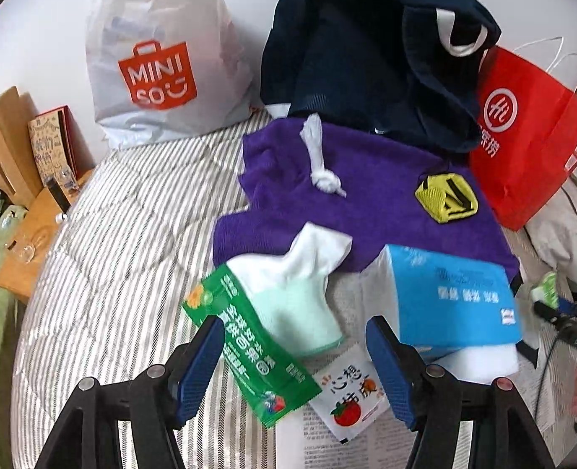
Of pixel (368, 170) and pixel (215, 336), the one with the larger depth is pixel (368, 170).
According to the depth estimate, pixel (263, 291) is 18 centimeters from the camera.
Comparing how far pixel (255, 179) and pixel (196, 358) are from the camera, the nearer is pixel (196, 358).
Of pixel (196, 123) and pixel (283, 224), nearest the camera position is pixel (283, 224).
